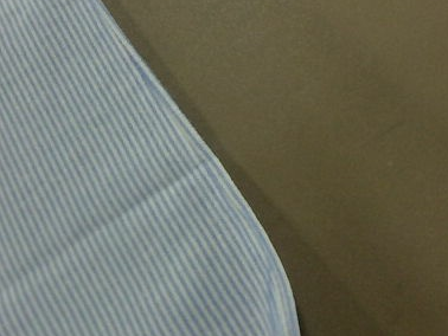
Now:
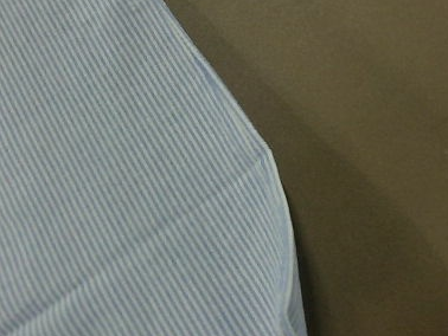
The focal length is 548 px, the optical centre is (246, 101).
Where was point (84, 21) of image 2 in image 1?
[8, 12]
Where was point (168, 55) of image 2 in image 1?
[97, 50]
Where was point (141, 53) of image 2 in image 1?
[68, 48]
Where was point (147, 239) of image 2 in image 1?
[61, 251]
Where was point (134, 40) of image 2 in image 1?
[61, 34]
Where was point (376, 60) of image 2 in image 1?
[319, 62]
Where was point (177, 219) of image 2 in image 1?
[95, 229]
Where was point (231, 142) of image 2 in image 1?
[160, 146]
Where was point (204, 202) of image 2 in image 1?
[126, 211]
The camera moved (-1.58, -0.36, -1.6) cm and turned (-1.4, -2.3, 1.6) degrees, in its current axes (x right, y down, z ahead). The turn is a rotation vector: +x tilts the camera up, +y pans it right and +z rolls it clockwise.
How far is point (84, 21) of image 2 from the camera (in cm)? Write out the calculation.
In image 1: (8, 12)
Lens distortion: small
Corrected for the turn = (8, 12) rotated by (1.4, 2.3, -1.6) degrees = (30, 6)
Disparity in x = 30 − 84 = -54 px
Pixels from centre = 30 − 246 = -216 px
Depth = (focal length × move right − pixels from centre × move ahead) ÷ disparity = (548 × (-1.58) − (-216) × (-1.6)) ÷ (-54) = (-865.84 − 345.6) ÷ (-54) = -1211.44 ÷ (-54) = 22.4 cm
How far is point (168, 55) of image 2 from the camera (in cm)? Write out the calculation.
In image 1: (97, 50)
Lens distortion: small
Corrected for the turn = (97, 50) rotated by (1.4, 2.3, -1.6) degrees = (119, 41)
Disparity in x = 119 − 168 = -49 px
Pixels from centre = 119 − 246 = -127 px
Depth = (focal length × move right − pixels from centre × move ahead) ÷ disparity = (548 × (-1.58) − (-127) × (-1.6)) ÷ (-49) = (-865.84 − 203.2) ÷ (-49) = -1069.04 ÷ (-49) = 21.8 cm
